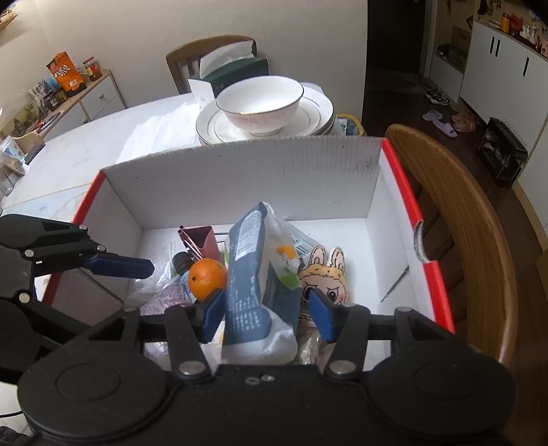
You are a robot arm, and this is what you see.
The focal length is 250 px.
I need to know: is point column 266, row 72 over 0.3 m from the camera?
yep

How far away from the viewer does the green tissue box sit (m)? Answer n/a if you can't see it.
0.401 m

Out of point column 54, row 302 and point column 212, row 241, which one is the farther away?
point column 212, row 241

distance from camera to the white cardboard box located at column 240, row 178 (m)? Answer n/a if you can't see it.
0.231 m

